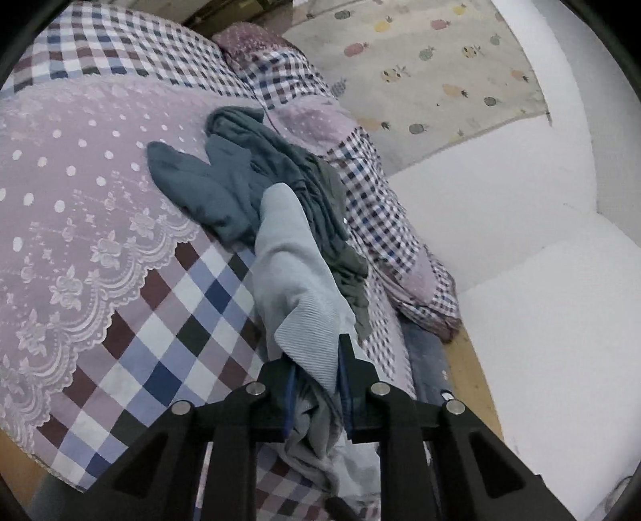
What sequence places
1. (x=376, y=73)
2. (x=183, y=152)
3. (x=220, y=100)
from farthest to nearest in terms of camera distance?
(x=376, y=73)
(x=220, y=100)
(x=183, y=152)

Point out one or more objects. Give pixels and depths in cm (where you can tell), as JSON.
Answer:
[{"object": "light grey garment", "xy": [296, 281]}, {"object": "lace-edged bedspread", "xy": [80, 225]}, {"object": "white wall", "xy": [521, 249], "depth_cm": 144.4}]

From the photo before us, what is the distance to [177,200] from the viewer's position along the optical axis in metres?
0.193

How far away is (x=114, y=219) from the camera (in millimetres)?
131

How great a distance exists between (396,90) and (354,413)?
148.6cm

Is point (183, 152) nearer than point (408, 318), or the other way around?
point (183, 152)

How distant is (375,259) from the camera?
3.490 feet

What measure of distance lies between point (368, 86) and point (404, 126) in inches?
12.12

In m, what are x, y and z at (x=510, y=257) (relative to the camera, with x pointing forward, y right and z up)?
(1.492, 1.543, 0.155)

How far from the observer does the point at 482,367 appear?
1.129 metres

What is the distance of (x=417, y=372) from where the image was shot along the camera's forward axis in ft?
3.481

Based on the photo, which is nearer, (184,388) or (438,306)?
(184,388)

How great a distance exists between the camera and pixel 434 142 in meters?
1.159

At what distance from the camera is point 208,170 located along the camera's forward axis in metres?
0.248

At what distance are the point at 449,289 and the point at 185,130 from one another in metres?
1.439

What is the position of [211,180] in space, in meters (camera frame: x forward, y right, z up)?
(0.233, -0.113, 0.104)

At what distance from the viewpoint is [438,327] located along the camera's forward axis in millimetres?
1275

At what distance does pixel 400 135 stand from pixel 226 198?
129.9cm
